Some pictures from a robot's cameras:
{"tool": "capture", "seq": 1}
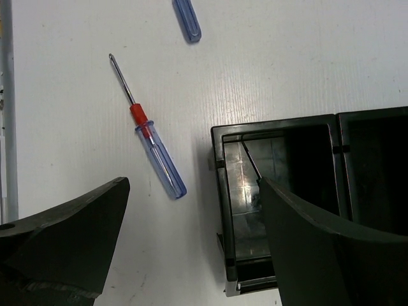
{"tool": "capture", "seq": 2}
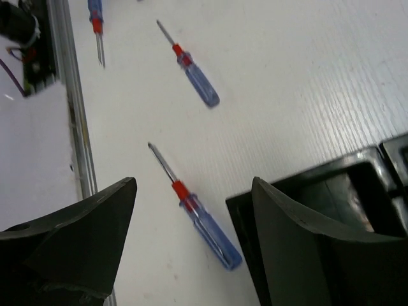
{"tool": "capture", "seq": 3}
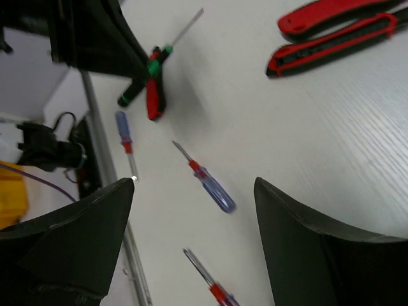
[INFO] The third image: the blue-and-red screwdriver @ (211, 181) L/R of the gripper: right
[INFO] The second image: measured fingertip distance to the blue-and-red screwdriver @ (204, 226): 15 centimeters
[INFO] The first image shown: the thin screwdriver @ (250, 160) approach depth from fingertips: 11 centimeters
